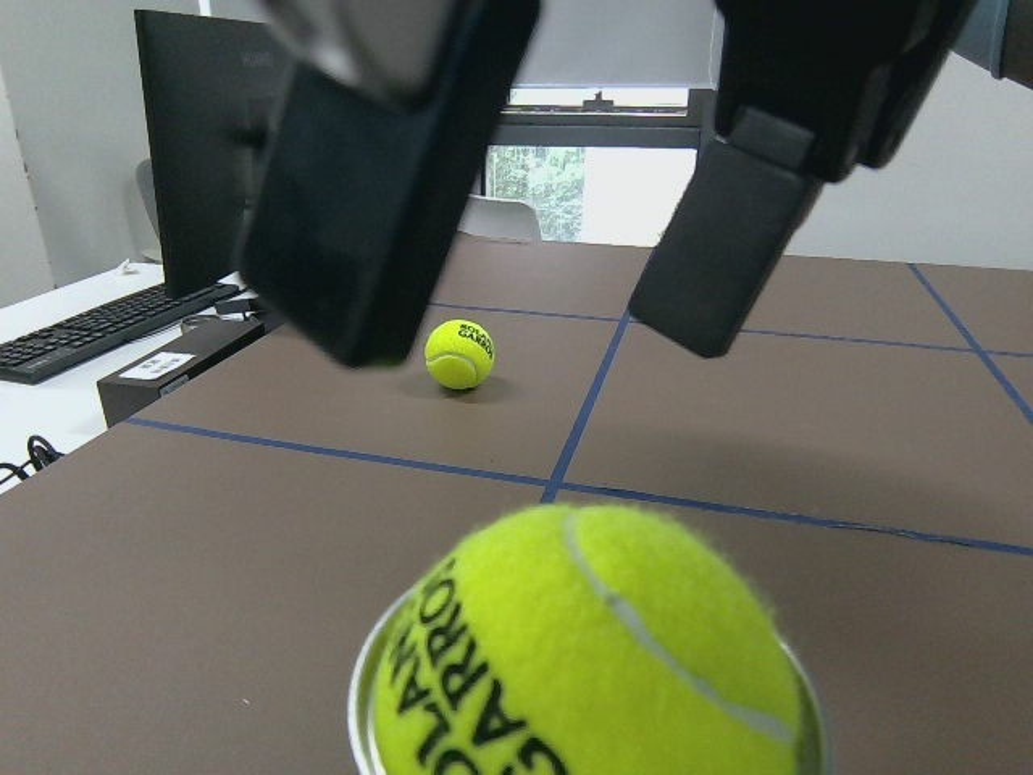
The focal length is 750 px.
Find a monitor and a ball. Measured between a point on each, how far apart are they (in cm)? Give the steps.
Monitor: pixel (213, 73), depth ≈ 92.1 cm
Ball: pixel (460, 347), depth ≈ 71.2 cm
Offset across the image ≈ 47.4 cm
Depth offset = 92.1 − 71.2 = 20.9 cm
Distance = √(offset across the image² + depth offset²) = √(47.4² + 20.9²) = 51.8 cm
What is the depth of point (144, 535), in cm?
52.1
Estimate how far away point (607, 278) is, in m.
1.099
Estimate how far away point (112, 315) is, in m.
1.191
